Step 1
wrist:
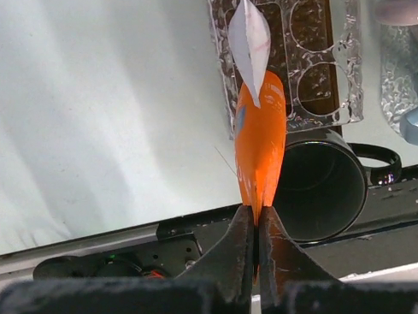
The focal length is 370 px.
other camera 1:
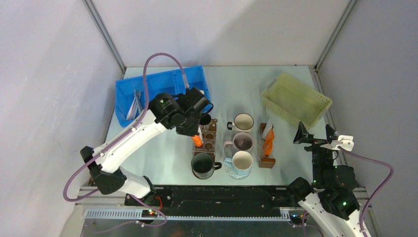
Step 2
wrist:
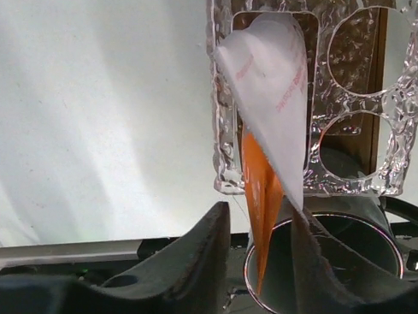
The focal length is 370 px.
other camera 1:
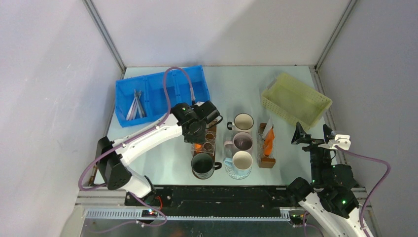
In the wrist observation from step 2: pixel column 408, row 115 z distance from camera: 158 mm
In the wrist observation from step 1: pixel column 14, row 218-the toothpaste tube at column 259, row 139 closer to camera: the toothpaste tube at column 259, row 139
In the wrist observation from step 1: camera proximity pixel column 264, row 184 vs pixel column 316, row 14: pixel column 264, row 184
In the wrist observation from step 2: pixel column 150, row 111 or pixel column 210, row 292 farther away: pixel column 150, row 111
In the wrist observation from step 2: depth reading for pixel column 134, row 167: 328 mm
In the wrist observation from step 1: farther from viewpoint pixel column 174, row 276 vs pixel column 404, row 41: pixel column 174, row 276
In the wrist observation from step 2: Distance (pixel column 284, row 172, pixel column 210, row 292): 39 mm
